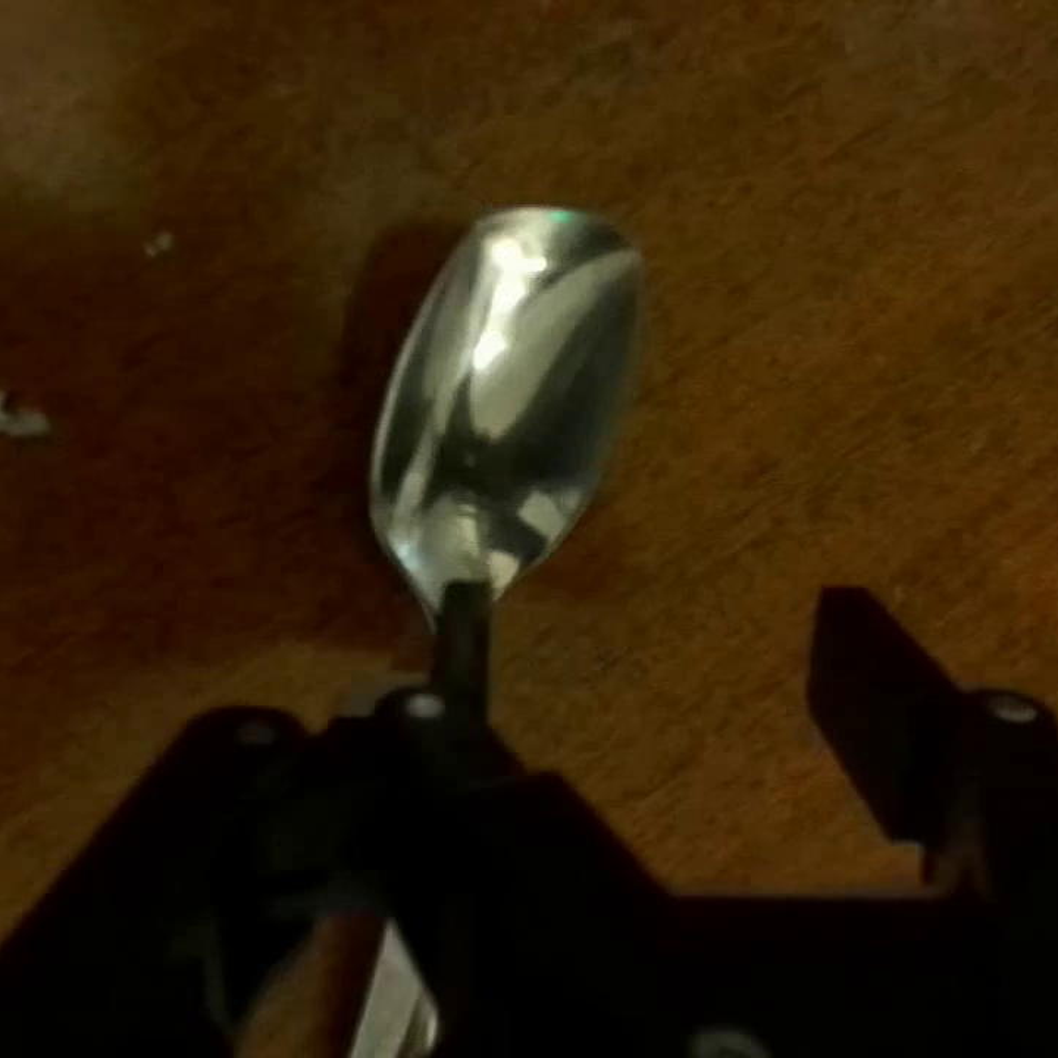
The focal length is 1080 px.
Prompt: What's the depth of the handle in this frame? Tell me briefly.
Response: 189 mm.

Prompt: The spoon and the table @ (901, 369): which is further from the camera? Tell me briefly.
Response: The table is deeper.

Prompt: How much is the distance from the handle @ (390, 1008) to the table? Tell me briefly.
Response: 151 mm

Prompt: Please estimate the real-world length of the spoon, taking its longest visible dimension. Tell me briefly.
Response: About 69 mm, I think.

